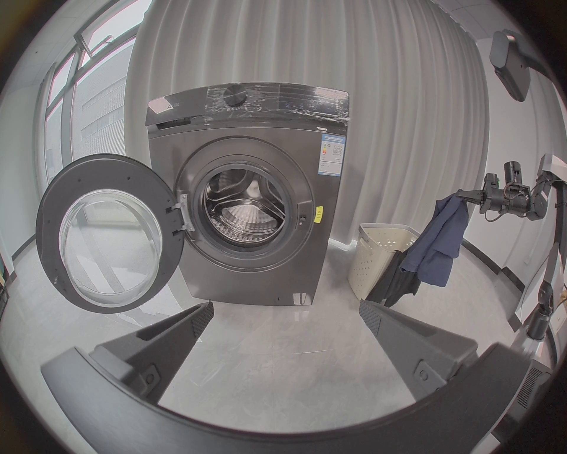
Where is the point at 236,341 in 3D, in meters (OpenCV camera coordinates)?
(-0.189, 0.465, 0.518)

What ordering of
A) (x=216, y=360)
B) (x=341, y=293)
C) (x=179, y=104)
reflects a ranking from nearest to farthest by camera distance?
(x=179, y=104)
(x=216, y=360)
(x=341, y=293)

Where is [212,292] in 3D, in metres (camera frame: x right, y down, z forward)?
(-0.324, 0.302, 0.631)

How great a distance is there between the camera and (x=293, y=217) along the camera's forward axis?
477 millimetres

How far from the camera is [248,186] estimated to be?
0.71 meters

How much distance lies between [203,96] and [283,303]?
2.673 feet

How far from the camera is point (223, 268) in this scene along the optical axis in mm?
559

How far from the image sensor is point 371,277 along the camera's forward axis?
2.048ft

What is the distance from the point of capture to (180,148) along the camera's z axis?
35.8 cm

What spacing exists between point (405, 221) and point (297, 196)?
48.40 inches

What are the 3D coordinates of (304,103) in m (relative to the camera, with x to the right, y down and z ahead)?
(0.053, -0.305, 0.315)

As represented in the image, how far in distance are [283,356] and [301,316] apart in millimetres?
203

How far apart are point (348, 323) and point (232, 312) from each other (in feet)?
1.77

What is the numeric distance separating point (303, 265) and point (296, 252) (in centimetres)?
6.9

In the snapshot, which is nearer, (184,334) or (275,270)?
(184,334)

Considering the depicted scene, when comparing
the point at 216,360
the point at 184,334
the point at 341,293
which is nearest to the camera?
the point at 184,334

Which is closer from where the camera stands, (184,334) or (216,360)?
(184,334)

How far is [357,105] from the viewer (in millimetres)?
768

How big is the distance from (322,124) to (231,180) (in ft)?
1.63

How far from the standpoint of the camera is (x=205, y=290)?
62.3cm

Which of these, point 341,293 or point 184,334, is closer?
point 184,334

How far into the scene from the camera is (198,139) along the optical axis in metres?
0.35

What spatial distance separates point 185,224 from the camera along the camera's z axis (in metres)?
0.46
